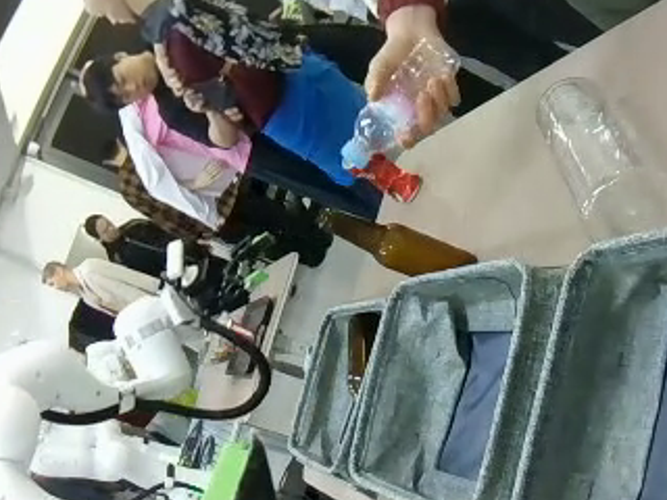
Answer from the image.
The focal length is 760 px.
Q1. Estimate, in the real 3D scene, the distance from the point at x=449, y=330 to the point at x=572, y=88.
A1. 0.29 meters

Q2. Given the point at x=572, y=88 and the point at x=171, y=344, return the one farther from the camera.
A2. the point at x=171, y=344

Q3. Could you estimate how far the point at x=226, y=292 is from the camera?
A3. 1.34 meters

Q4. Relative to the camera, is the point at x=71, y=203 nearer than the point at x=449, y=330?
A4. no

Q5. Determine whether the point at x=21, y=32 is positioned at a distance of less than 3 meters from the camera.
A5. no

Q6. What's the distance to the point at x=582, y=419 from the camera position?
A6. 0.53 meters

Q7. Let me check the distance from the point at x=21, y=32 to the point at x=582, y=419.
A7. 5.77 meters

